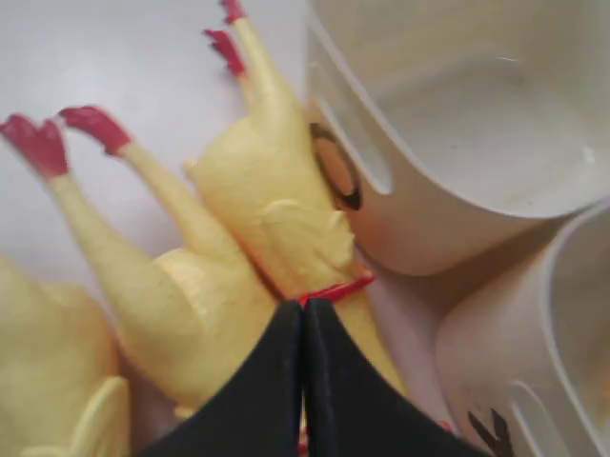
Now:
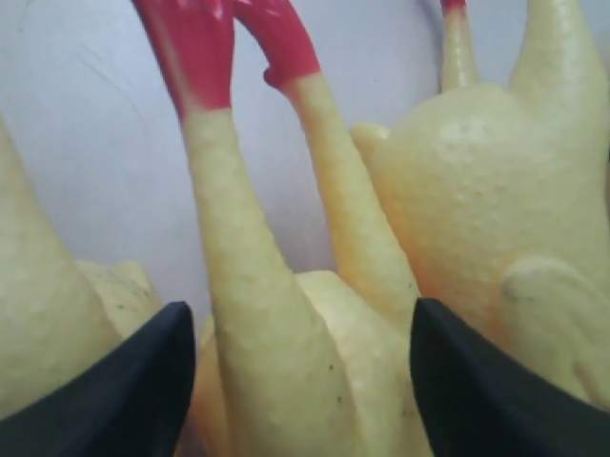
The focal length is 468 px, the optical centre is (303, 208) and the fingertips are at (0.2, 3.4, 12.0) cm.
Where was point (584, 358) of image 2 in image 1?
[318, 246]
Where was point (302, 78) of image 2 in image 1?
[120, 148]
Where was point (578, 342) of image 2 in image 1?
[311, 239]
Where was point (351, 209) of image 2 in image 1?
[177, 208]
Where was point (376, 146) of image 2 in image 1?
[193, 170]
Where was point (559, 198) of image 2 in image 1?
[279, 167]
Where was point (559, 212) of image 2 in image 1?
[280, 174]
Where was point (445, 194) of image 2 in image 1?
[224, 184]
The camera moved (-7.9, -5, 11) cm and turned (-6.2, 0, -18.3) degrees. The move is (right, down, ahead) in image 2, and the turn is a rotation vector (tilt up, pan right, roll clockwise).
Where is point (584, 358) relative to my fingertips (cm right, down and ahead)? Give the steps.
Match in image 1: (318, 246)
Lens distortion: small
With the camera's turn undone = (318, 246) rotated by (6.2, 0, 18.3) degrees = (313, 199)
Disparity in x = 313 - 584 = -271 px
Pixels from centre = 313 - 303 = 10 px
Depth = (focal length * move right - pixels from centre * move ahead) / disparity = (468 * (-7.9) - 10 * 11) / (-271) = (-3697.2 - 110) / (-271) = -3807.2 / (-271) = 14.0 cm
Right of the camera = (x - centre x) * depth / focal length = (584 - 303) * 14.0 / 468 = 8.4 cm
Down from the camera = (y - centre y) * depth / focal length = (358 - 208) * 14.0 / 468 = 4.5 cm
Offset = (right, down, depth) - fingertips = (8.4, 4.5, 14.0) - (0.2, 3.4, 12.0) = (8.2, 1.1, 2.0) cm
Would closing now pinch that exact spot? no
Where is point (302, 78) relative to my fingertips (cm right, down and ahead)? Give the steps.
Match in image 1: (120, 148)
Lens distortion: small
With the camera's turn undone = (120, 148) rotated by (6.2, 0, 18.3) degrees = (152, 40)
Disparity in x = 152 - 302 = -150 px
Pixels from centre = 152 - 303 = -151 px
Depth = (focal length * move right - pixels from centre * move ahead) / disparity = (468 * (-7.9) - (-151) * 11) / (-150) = (-3697.2 - (-1661)) / (-150) = -2036.2 / (-150) = 13.6 cm
Right of the camera = (x - centre x) * depth / focal length = (302 - 303) * 13.6 / 468 = 0.0 cm
Down from the camera = (y - centre y) * depth / focal length = (78 - 208) * 13.6 / 468 = -3.8 cm
Offset = (right, down, depth) - fingertips = (0.0, -3.8, 13.6) - (0.2, 3.4, 12.0) = (-0.2, -7.2, 1.6) cm
Would closing now pinch that exact spot? no
